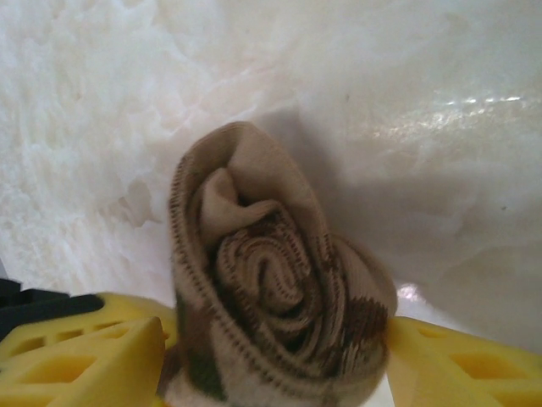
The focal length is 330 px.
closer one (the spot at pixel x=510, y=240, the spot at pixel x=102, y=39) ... the spot at pixel x=510, y=240
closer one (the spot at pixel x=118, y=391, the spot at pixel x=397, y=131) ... the spot at pixel x=118, y=391
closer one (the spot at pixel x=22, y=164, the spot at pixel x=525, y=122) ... the spot at pixel x=525, y=122
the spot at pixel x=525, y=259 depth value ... 8 cm
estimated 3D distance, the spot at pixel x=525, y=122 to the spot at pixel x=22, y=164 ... 38 cm
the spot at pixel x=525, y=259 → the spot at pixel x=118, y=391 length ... 10 cm
